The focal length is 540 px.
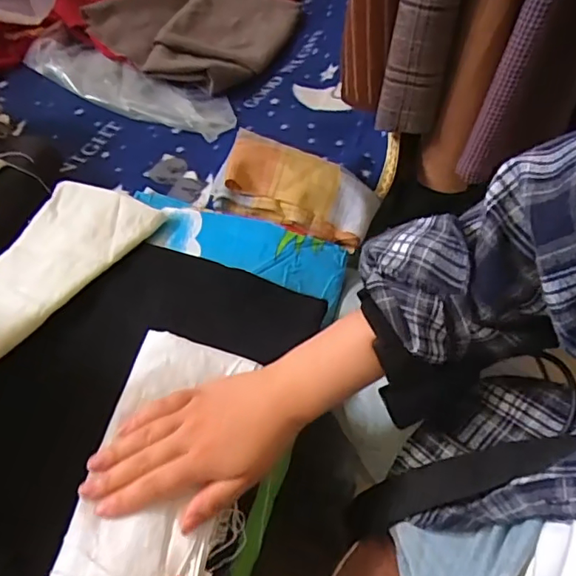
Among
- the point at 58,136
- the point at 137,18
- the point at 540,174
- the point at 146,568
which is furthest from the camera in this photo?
the point at 137,18

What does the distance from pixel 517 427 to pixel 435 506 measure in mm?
84

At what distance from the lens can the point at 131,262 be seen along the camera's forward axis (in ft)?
1.70

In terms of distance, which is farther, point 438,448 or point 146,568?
point 438,448

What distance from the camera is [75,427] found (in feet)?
1.37

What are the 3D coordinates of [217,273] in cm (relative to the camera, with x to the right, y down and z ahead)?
(-6.8, -1.4, 51.5)

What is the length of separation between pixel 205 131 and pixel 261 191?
0.17 m

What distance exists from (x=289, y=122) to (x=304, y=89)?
8.4 cm

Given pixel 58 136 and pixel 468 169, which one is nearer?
pixel 468 169

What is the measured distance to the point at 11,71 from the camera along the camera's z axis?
0.76 m

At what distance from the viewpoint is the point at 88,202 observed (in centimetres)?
56.2

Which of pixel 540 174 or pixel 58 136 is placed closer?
pixel 540 174

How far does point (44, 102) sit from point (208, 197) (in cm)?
31.6

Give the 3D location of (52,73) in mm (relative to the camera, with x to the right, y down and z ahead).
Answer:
(-331, -302, 758)

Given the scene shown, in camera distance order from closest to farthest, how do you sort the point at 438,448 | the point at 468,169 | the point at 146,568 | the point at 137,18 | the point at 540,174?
the point at 540,174 < the point at 146,568 < the point at 438,448 < the point at 468,169 < the point at 137,18

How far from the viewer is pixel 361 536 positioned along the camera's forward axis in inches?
18.24

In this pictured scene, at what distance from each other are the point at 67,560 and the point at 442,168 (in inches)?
22.77

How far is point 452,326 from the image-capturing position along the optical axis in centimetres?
34.1

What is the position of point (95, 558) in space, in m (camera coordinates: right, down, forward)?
(-0.124, 0.174, 0.345)

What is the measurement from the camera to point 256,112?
75.1 centimetres

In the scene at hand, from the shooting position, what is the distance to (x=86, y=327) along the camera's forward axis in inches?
18.43

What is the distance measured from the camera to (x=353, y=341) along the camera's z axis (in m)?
0.37

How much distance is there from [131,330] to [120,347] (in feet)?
0.06
